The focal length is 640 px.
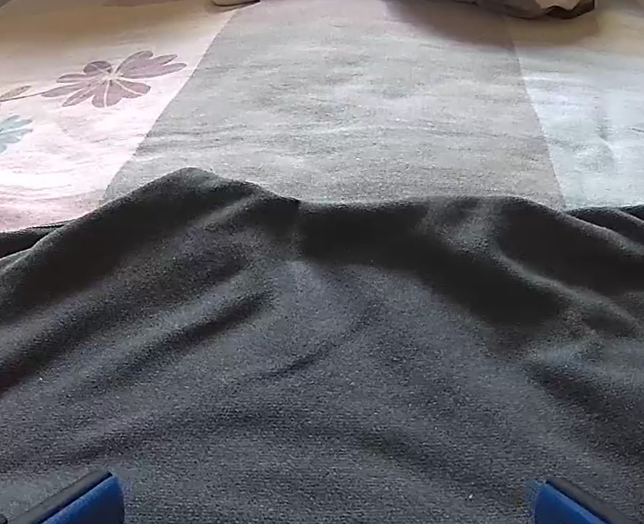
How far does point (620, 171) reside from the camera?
1.096 ft

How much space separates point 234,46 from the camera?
49.3 centimetres

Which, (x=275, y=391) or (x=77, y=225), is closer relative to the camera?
(x=275, y=391)

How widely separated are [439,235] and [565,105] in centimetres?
19.8

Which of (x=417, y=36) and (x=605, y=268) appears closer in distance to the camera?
(x=605, y=268)

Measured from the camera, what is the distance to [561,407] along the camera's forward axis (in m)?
0.210

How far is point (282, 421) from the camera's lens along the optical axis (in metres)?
0.209

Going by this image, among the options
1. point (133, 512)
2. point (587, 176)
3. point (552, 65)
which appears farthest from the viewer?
point (552, 65)

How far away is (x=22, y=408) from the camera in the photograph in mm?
217

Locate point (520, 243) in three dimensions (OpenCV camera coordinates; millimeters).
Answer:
(82, -9, 260)

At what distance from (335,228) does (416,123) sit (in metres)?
0.127

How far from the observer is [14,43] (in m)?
0.575

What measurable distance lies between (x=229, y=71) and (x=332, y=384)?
1.010ft

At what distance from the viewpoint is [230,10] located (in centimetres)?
57.2

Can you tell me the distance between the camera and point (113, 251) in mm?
268

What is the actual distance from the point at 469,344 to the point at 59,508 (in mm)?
166

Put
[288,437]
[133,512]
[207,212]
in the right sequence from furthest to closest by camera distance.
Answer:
[207,212]
[288,437]
[133,512]

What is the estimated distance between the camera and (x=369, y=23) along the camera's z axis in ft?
1.697

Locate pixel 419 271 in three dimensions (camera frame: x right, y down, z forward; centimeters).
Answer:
(3.9, 0.4, 25.9)

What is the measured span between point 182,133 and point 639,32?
0.431 meters

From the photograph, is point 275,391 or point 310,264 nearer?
point 275,391

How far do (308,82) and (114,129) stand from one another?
133 mm

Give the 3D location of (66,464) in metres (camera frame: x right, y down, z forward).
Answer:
(-0.087, 0.066, 0.197)
